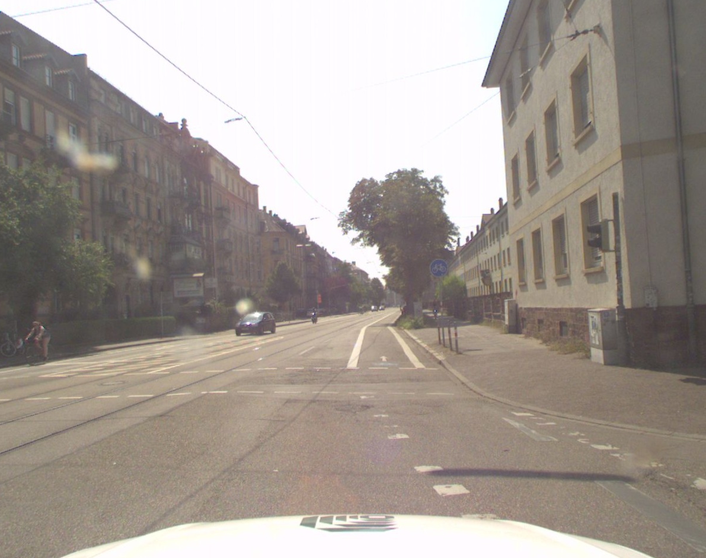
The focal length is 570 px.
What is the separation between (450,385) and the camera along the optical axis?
11295mm

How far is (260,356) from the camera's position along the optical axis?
19.3 metres

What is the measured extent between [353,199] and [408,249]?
11.9 metres

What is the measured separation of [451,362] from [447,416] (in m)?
6.89

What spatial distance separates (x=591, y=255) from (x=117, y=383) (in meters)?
11.5

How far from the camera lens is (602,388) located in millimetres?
9426

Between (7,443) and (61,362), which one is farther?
(61,362)

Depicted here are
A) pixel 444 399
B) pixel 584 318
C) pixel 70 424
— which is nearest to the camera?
pixel 70 424

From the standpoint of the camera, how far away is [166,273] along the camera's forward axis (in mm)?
52322

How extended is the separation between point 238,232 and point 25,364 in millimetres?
55316

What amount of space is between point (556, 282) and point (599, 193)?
14.8 ft

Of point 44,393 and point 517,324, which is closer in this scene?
point 44,393

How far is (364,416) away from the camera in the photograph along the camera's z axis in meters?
8.03

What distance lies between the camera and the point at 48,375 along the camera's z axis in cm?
1596

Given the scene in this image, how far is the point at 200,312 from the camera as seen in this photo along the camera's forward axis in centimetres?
4535

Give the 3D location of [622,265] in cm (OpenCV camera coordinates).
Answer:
(519, -25, 1124)

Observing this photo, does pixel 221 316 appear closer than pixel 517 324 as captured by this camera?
No

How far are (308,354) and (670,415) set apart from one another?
42.4 ft

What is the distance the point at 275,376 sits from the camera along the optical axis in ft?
42.4

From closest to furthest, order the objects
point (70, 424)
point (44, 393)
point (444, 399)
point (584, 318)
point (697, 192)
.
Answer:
point (70, 424) < point (444, 399) < point (697, 192) < point (44, 393) < point (584, 318)

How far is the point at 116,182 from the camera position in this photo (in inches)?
1715

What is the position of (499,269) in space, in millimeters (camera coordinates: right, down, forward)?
(16012, -983, 63625)

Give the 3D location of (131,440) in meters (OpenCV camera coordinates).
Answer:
(-2.72, 1.96, 6.89)
